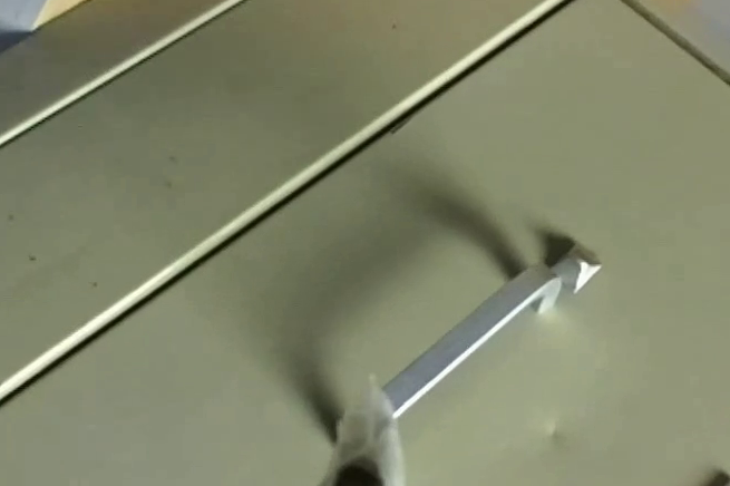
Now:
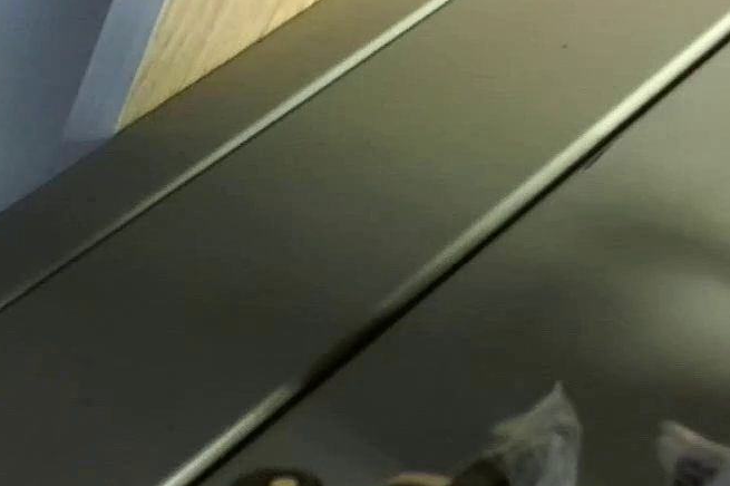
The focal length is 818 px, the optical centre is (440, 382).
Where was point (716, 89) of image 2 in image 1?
[484, 87]
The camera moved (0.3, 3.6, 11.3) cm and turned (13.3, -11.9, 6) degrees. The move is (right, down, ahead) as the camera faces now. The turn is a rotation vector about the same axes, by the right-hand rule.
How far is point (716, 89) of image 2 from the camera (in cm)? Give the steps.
Same point in image 1: (484, 87)
Lens distortion: small
Without the rotation = (484, 87) rotated by (-13.3, 11.9, -6) degrees = (631, 272)
Parallax in y = 272 - 89 = 183 px
Pixels from centre = 272 - 382 = -110 px
Depth = (focal length * move down - pixels from centre * move ahead) / parallax = (818 * 3.6 - (-110) * 11.3) / 183 = (2944.8 - (-1243)) / 183 = 4187.8 / 183 = 22.9 cm
